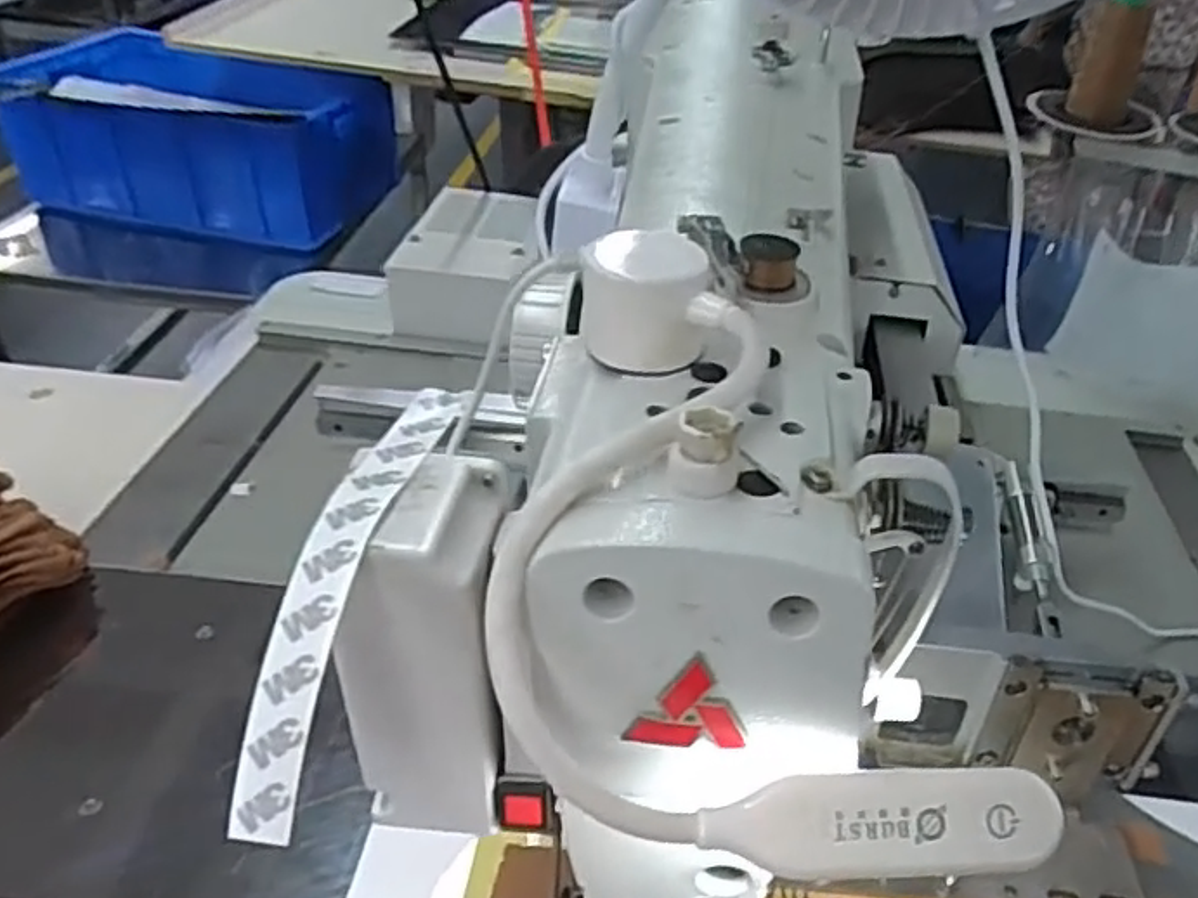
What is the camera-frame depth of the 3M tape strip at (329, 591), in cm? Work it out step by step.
Opposite edges: (418, 393), (237, 841)
Actual size across the line of sight ≈ 13.1 cm
Size in pixels = sqrt((418 - 237)^2 + (841 - 393)^2) = 483 px
Focal length ≈ 970 px
Distance from the camera = focal length * actual size / size in pixels = 970 * 13.1 / 483 = 26.3 cm
